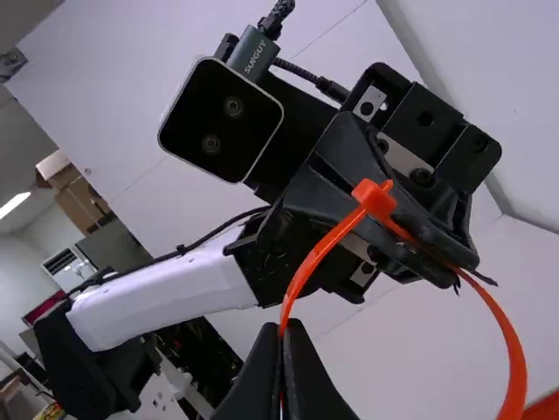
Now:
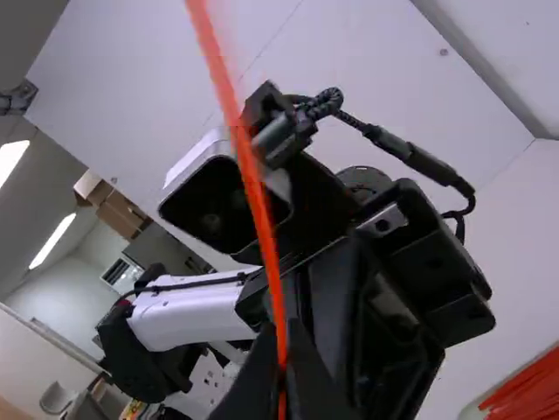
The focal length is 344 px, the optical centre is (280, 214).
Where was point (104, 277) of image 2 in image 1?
[45, 265]
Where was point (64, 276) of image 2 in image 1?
[0, 256]
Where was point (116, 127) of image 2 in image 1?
[103, 118]
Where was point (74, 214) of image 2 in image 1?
[29, 193]
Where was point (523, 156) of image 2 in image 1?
[489, 228]
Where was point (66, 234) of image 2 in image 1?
[15, 212]
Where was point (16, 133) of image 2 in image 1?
out of view
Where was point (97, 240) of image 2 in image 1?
[48, 224]
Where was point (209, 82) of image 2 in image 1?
hidden
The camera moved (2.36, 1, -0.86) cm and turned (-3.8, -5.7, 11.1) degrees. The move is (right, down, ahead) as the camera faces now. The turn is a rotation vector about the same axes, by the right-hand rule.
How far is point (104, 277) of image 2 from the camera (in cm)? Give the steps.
Match in image 1: (45, 265)
Lens distortion: small
Without the rotation = (45, 265) rotated by (3.8, 5.7, -11.1) degrees = (105, 278)
Disparity in x = 105 - 104 = 1 px, too small to triangulate
Depth by eye ≈ 512.8 cm
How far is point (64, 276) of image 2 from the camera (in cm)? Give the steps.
Match in image 1: (0, 256)
Lens distortion: small
Without the rotation = (0, 256) rotated by (3.8, 5.7, -11.1) degrees = (65, 277)
Disparity in x = 65 - 64 = 1 px, too small to triangulate
Depth by eye ≈ 459.0 cm
